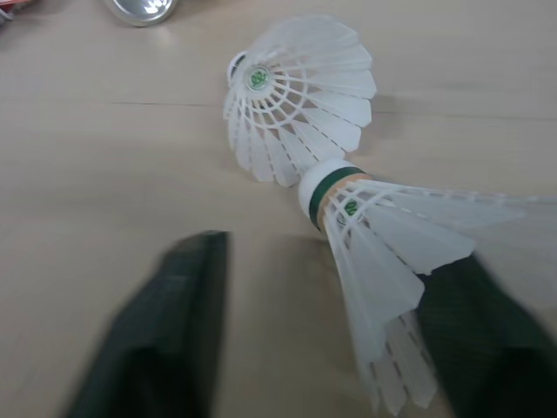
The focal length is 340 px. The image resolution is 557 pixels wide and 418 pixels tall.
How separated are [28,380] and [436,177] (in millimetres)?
148

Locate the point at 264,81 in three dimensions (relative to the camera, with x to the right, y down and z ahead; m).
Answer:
(-0.007, -0.055, 0.147)

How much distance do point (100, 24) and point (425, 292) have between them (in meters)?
0.287

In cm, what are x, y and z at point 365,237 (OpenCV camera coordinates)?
(2.2, 0.7, 8.7)

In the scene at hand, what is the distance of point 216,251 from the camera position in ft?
0.255

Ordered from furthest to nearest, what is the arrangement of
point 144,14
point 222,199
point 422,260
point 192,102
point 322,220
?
point 144,14
point 192,102
point 222,199
point 322,220
point 422,260

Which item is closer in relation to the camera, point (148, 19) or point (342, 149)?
point (342, 149)

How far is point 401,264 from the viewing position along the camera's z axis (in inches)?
2.96

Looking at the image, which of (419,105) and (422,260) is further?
(419,105)

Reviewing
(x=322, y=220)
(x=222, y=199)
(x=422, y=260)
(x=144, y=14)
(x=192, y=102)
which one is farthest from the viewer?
(x=144, y=14)

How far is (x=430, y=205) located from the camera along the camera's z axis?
89 mm

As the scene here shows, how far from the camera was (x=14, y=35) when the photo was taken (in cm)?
24.5

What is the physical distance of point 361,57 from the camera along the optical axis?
0.140 m

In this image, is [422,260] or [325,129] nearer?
[422,260]

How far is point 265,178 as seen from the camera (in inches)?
5.50

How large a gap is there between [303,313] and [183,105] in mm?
126

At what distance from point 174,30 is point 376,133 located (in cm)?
17.0

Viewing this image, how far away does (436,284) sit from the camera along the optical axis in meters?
0.070

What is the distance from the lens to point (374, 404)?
2.79 inches

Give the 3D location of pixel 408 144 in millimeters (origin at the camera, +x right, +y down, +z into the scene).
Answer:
(56, -28, 146)

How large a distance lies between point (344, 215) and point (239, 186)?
0.180 feet

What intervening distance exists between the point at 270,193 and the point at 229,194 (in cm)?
1.6

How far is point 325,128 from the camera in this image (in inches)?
5.62
